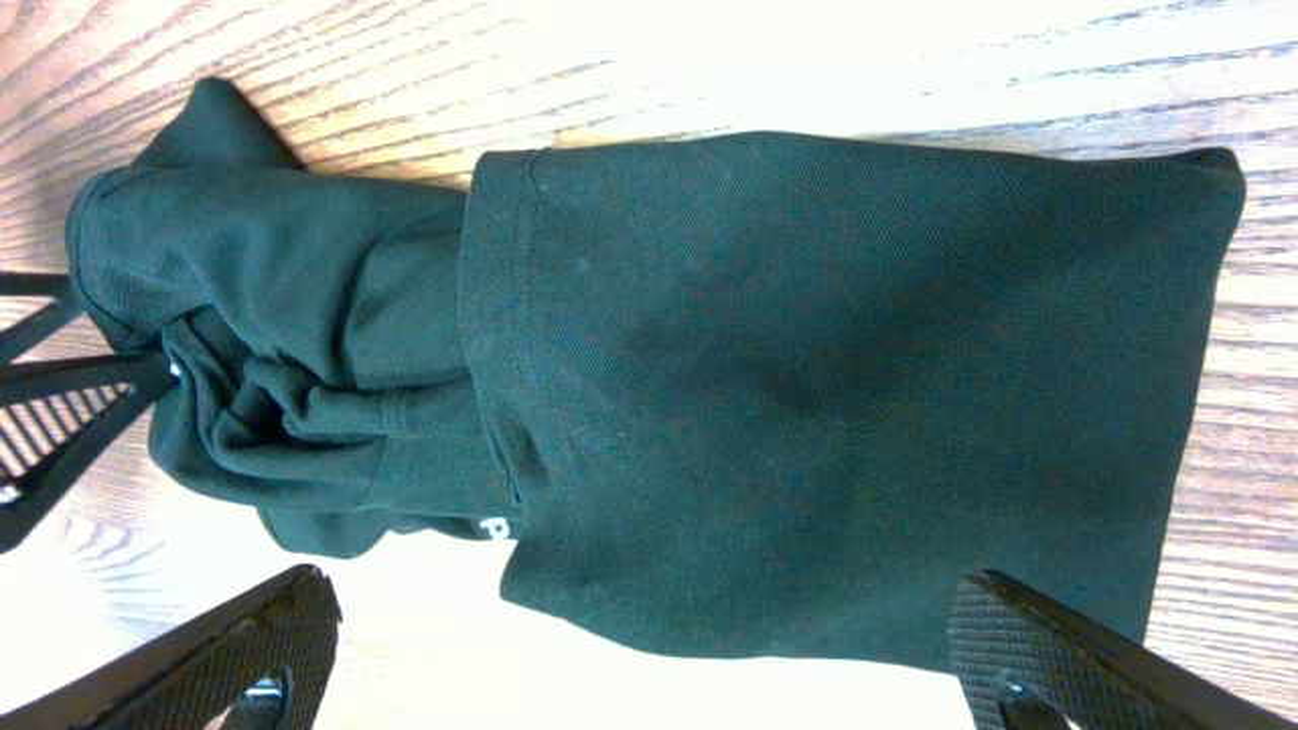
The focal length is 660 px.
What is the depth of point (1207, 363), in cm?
16.7
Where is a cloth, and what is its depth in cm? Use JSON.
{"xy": [826, 355], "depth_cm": 17.3}
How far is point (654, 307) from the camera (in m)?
0.178
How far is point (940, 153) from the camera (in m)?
0.158
